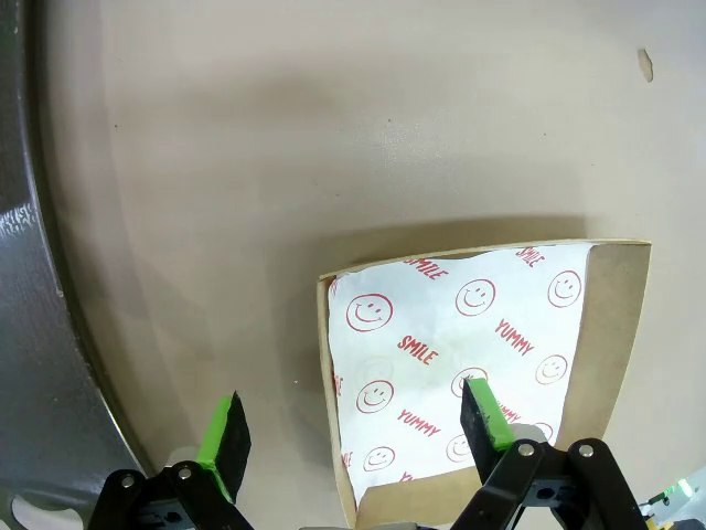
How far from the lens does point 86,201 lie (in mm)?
136

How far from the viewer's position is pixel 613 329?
156mm

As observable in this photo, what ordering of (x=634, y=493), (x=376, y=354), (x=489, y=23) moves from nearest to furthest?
(x=489, y=23) → (x=376, y=354) → (x=634, y=493)

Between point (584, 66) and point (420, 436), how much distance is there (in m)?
0.187

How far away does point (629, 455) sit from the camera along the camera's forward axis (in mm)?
219

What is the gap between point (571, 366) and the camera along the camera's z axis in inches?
7.14

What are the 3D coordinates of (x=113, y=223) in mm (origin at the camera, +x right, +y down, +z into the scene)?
(-96, -19, 140)

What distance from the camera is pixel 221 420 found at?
0.113 m

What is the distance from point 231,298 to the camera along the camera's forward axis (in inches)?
6.11

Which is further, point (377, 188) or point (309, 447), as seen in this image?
point (309, 447)

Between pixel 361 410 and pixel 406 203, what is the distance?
0.096 metres

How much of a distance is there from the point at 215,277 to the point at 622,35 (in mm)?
206

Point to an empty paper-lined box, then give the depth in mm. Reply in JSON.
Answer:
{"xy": [487, 364], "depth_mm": 175}

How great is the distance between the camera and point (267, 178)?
0.140 meters

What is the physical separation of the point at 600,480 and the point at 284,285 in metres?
0.127

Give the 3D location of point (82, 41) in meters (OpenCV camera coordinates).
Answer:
(-0.107, -0.091, 0.113)

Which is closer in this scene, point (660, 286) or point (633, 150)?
point (633, 150)

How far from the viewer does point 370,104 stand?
134 mm
